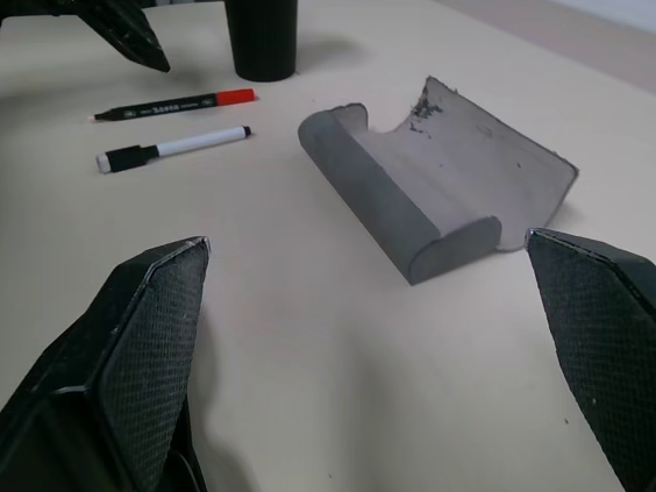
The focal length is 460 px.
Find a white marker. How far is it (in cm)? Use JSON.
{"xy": [129, 157], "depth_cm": 29.0}
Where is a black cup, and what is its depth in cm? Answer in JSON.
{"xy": [271, 14], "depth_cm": 37.1}
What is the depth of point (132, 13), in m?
0.326
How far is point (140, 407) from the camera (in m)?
0.065
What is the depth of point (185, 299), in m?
0.086
